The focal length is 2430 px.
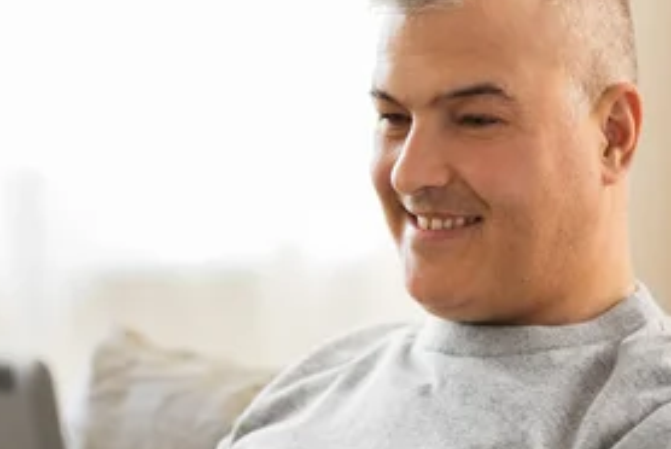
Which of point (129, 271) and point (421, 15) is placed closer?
point (421, 15)

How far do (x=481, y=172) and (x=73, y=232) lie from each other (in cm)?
183

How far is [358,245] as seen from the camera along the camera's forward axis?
3.75 metres

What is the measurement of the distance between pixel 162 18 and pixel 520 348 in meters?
1.90

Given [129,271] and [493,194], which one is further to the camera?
[129,271]

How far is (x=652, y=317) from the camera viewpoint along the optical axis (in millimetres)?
1810

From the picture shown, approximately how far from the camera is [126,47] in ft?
11.8

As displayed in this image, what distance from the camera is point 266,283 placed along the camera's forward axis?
3.70 meters

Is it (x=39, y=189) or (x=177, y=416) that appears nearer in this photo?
(x=177, y=416)

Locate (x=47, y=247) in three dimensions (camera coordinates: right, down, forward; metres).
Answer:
(-0.42, 0.03, 3.55)

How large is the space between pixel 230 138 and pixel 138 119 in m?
0.15

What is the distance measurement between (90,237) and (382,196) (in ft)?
5.62

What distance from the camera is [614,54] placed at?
6.08 feet

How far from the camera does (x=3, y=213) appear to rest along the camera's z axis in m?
3.54

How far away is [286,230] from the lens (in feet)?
12.2

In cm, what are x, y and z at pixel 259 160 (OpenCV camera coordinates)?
(-12, -10, 370)

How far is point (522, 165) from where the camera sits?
5.94ft

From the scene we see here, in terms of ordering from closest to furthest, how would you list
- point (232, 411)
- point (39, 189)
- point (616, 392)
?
point (616, 392) → point (232, 411) → point (39, 189)

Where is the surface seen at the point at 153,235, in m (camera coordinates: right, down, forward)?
(-0.27, 0.02, 3.64)

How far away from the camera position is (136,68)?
11.9 feet

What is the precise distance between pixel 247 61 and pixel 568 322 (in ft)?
6.21

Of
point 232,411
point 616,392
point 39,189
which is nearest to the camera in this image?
point 616,392

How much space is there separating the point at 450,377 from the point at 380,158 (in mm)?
191
